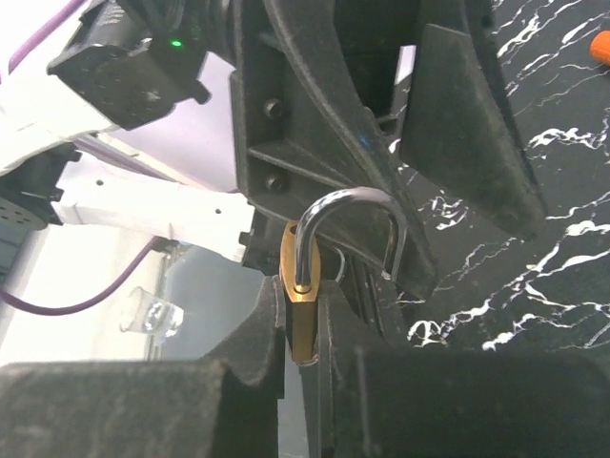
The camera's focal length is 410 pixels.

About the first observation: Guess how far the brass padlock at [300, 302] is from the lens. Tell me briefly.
Estimated at 11.8 cm.
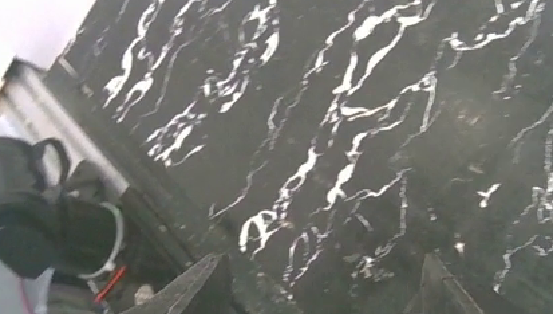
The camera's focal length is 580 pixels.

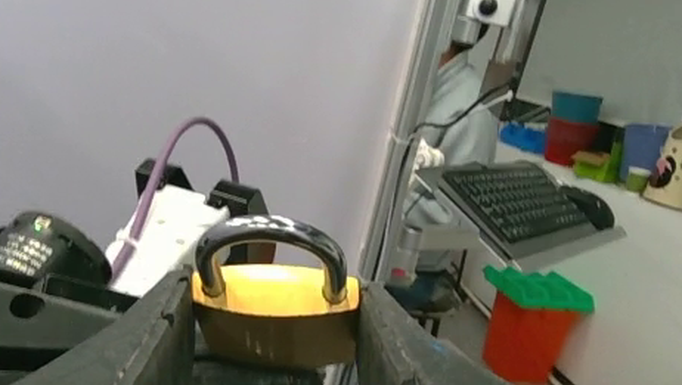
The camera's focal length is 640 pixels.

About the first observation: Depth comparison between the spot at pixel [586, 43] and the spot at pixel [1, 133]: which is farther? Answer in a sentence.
The spot at pixel [586, 43] sits farther back.
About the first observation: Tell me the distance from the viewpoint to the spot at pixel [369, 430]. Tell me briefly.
Roughly 3.1 cm.
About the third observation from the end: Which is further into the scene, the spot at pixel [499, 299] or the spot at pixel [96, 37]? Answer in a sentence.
That would be the spot at pixel [499, 299].
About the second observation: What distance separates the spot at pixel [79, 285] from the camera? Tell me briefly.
Somewhere near 52.9 cm.
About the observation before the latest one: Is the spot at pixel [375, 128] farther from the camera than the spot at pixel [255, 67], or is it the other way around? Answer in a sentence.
The spot at pixel [255, 67] sits farther back.
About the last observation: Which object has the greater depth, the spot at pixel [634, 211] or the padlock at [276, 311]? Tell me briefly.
The spot at pixel [634, 211], I'd say.
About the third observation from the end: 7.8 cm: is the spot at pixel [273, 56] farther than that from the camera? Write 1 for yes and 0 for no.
1
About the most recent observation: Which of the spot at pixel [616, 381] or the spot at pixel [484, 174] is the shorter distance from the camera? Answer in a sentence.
That would be the spot at pixel [484, 174].
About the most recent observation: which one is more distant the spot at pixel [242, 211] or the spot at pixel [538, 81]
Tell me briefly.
Farther: the spot at pixel [538, 81]
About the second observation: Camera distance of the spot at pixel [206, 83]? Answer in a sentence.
I'd estimate 51.2 cm.
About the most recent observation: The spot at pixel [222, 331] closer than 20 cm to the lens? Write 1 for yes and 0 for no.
1
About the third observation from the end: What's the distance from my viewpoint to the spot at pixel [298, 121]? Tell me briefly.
Approximately 14.6 cm.
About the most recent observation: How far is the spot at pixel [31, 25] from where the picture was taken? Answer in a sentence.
The camera is 70.9 cm from the spot at pixel [31, 25].
